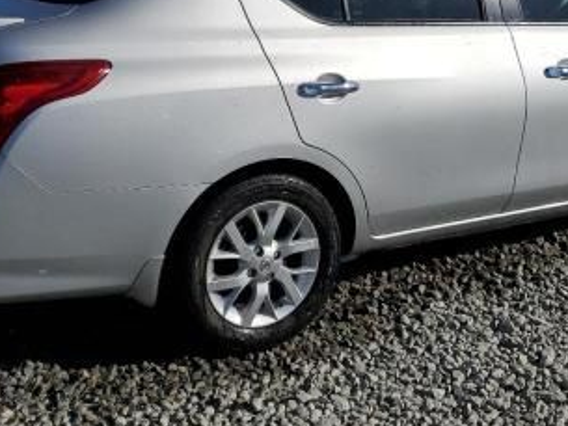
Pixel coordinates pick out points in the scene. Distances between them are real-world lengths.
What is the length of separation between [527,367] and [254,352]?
0.96 meters

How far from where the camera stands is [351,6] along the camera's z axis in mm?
3464

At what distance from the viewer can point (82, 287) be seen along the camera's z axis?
317 cm

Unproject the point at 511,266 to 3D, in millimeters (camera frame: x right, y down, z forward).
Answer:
(988, 234, 4227)

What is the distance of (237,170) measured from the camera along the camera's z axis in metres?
3.22

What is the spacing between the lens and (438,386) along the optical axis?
330cm

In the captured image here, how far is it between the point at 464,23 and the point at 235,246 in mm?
1248

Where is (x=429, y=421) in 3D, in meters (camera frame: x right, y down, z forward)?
(0.46, 0.65, 3.10)

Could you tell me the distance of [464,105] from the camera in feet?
11.8

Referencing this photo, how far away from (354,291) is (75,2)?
1617 mm

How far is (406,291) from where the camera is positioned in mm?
4012

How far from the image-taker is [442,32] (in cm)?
359

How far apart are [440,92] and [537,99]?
18.7 inches

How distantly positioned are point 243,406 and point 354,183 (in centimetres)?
86

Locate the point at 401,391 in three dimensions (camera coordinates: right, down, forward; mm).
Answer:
(390, 590, 3273)

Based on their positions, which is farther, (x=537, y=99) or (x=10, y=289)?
(x=537, y=99)

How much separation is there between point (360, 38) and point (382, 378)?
1184 mm

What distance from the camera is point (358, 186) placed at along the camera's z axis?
347cm

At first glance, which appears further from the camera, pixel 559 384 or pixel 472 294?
pixel 472 294

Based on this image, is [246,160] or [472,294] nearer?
[246,160]

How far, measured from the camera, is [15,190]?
9.63 feet
